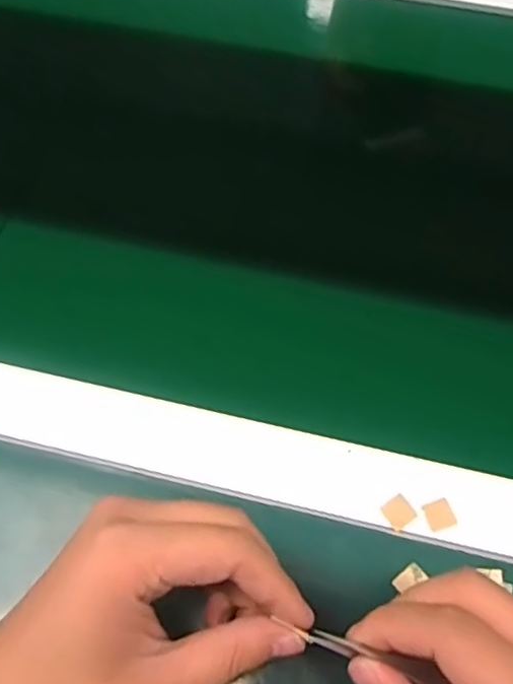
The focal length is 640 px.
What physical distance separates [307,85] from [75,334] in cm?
73.3

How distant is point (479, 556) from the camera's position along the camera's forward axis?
317mm

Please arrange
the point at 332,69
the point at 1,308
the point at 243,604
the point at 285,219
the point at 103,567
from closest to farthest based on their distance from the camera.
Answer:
1. the point at 103,567
2. the point at 243,604
3. the point at 1,308
4. the point at 332,69
5. the point at 285,219

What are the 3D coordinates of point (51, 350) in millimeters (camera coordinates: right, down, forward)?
(-139, 6, 437)

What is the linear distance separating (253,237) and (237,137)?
6.87 inches

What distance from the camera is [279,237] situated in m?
1.106

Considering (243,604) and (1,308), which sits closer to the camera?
(243,604)

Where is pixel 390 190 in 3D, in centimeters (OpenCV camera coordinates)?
(22.6, -25.5, 105.3)

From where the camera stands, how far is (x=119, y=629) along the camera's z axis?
0.220 metres

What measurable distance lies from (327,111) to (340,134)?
0.042m

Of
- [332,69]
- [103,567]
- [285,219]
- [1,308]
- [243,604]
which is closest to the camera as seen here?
[103,567]

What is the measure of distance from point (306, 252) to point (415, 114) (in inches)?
11.33

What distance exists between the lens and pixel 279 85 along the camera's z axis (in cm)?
102.4

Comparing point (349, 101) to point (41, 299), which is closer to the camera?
point (41, 299)

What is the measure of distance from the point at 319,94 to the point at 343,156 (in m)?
0.106

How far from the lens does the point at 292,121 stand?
1038 mm

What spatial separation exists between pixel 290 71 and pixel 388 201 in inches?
10.44

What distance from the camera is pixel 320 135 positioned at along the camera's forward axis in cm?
104.2

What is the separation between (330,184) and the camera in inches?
41.98

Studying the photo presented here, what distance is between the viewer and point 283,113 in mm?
1039

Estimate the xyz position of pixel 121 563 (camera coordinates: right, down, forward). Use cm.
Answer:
(-4.6, 7.6, 22.2)

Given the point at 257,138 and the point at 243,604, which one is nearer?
the point at 243,604

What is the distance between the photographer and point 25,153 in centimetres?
116.5
